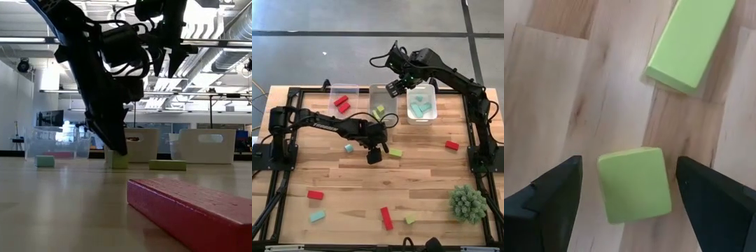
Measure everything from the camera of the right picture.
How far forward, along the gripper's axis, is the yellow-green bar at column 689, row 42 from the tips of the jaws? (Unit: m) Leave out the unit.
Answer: 0.036
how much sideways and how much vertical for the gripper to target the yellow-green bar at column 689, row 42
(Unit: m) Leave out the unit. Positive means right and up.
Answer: (0.032, 0.057)
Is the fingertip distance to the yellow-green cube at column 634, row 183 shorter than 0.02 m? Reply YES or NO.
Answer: YES
